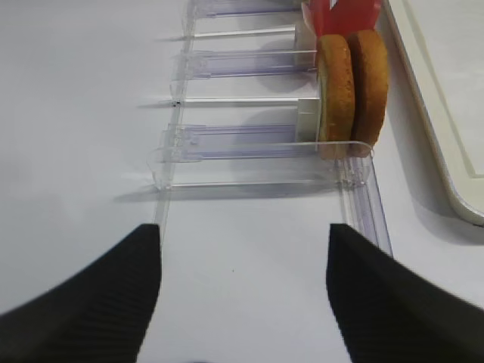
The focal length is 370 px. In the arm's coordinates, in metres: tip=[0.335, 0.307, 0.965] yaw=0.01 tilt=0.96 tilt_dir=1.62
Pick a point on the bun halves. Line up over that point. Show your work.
Bun halves: pixel (351, 91)
Going straight down, the gripper lands at: (258, 334)
Gap right in the image ≈ 0.071 m
Gap up in the image ≈ 0.141 m
Image right, in the arm's axes = (cos(yaw), sin(yaw)) = (cos(0.01), sin(0.01)) = (1.000, 0.010)
Image up, in the arm's axes = (-sin(yaw), cos(yaw)) = (-0.010, 1.000)
Move = gap right × image right + gap up × image up = 0.071 × (1.000, 0.010) + 0.141 × (-0.010, 1.000) = (0.070, 0.142) m
New position = tip + move = (0.335, 0.307) + (0.070, 0.142) = (0.405, 0.449) m
Length of the move = √(0.070² + 0.142²) = 0.158 m
Lined up to begin with (within 0.02 m)? 0.158 ≥ 0.02, so no
